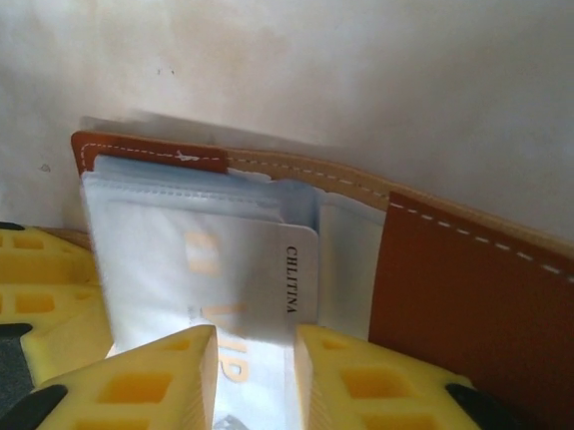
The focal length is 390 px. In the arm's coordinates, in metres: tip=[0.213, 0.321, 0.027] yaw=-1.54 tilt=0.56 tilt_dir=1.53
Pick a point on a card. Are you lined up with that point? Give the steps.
Card: at (265, 270)
Spot straight below the gripper: (260, 339)
Gap right in the image ≈ 0.001 m
Gap up in the image ≈ 0.019 m
Image right, in the arm's axes = (cos(yaw), sin(yaw)) = (cos(-1.54), sin(-1.54)) = (0.031, -1.000)
Image up, in the arm's axes = (-sin(yaw), cos(yaw)) = (1.000, 0.031)
Move = gap right × image right + gap up × image up = 0.001 × (0.031, -1.000) + 0.019 × (1.000, 0.031) = (0.019, 0.000) m
Goal = tip + move = (0.213, 0.321) + (0.019, 0.000) = (0.232, 0.321) m
Length of the move = √(0.019² + 0.000²) = 0.019 m
Lined up (within 0.02 m)? 0.019 < 0.02, so yes
